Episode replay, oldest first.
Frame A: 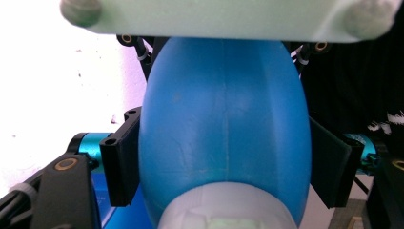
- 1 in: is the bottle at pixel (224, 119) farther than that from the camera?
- Yep.
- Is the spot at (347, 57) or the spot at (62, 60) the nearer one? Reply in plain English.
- It's the spot at (62, 60).
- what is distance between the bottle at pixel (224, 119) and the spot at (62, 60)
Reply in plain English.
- About 11.5 in apart.
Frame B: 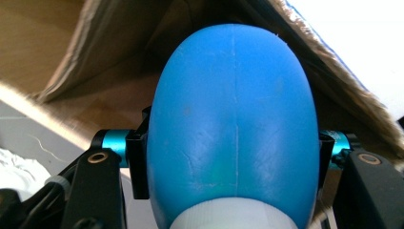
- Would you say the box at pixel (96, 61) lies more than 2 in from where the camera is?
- Yep.
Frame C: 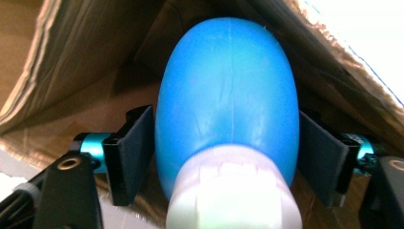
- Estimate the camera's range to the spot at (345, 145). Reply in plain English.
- Roughly 2.8 in.
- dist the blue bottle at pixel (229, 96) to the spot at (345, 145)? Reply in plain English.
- Somewhere around 1.7 in.
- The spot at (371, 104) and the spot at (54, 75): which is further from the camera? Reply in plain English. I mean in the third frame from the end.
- The spot at (371, 104) is farther.
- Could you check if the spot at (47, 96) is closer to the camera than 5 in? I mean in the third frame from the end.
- Nope.
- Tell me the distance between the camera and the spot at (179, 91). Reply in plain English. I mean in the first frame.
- It's about 2.3 in away.
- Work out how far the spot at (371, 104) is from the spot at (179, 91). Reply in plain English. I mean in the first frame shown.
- The distance is about 15.3 in.
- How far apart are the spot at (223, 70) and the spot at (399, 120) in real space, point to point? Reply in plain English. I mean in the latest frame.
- I'd say 2.4 in.
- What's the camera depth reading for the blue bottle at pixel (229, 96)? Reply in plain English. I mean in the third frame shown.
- Depth: 2.8 in.
